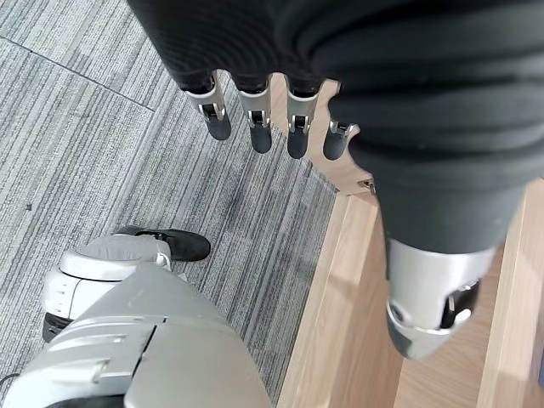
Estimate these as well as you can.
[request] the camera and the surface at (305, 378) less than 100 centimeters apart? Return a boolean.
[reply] true
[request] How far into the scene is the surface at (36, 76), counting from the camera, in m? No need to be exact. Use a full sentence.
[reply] In camera coordinates, the surface at (36, 76) has a depth of 0.50 meters.
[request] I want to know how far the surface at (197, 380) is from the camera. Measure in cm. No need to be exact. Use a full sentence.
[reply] The camera sees the surface at (197, 380) at a depth of 10 centimeters.
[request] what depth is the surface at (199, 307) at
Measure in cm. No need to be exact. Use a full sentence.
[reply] The distance from the camera to the surface at (199, 307) is 16 centimeters.
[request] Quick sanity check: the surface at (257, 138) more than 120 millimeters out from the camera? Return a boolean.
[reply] true
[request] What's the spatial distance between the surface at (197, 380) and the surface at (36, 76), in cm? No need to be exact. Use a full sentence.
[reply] Going straight from the surface at (197, 380) to the surface at (36, 76) covers 68 centimeters.
